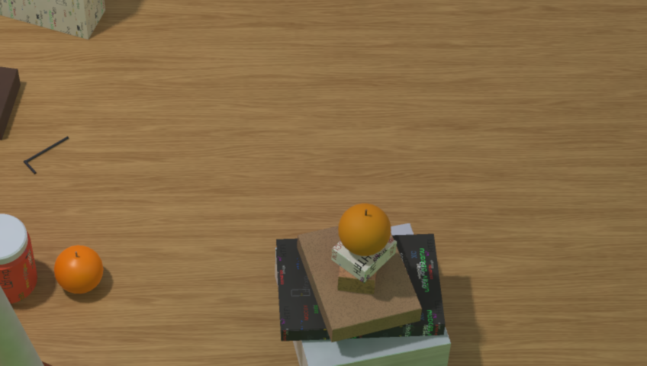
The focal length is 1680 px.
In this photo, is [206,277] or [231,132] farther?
[231,132]

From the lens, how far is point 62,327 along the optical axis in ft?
7.118

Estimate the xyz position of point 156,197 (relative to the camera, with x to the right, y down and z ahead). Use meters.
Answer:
(-0.229, 0.020, 2.301)

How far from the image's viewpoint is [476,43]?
2492mm

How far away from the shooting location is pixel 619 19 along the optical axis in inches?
99.62

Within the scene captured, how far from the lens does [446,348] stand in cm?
210.0

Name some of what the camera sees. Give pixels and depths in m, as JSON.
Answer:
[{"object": "hex key", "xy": [41, 152], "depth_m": 2.339}]

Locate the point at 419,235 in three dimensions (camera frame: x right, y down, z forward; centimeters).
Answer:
(12.3, 6.7, 216.2)

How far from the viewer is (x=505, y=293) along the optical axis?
2.221m

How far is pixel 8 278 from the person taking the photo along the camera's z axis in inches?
84.19

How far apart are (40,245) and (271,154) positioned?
34.6 cm

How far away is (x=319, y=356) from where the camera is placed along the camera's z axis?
2074 millimetres

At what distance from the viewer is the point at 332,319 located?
204.5 centimetres

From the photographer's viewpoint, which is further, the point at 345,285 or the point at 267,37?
the point at 267,37

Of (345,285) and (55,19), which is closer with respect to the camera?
(345,285)

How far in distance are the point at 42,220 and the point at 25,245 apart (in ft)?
0.477

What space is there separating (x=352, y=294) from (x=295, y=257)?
106 mm

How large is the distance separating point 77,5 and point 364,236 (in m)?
0.670
